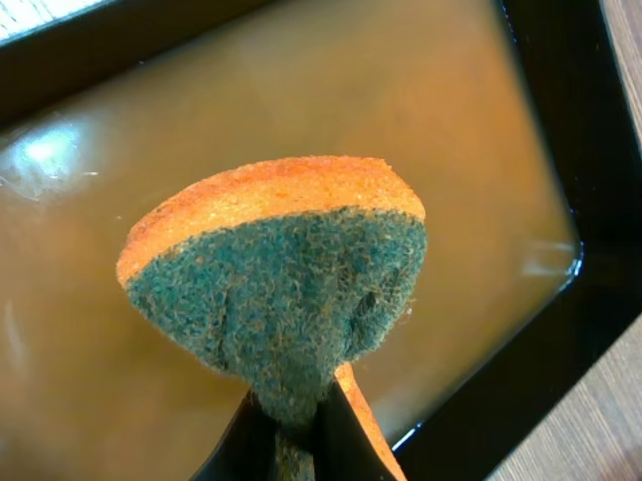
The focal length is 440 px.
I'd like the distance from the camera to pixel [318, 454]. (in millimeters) 61 millimeters from the camera.
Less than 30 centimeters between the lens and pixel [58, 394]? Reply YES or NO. YES
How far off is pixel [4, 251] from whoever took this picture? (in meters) Roughly 0.12 meters from the viewpoint.
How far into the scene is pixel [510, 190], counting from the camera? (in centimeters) 21 centimeters or so.
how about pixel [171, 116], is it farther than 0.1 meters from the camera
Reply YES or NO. YES
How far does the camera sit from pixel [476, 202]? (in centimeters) 20 centimeters or so.
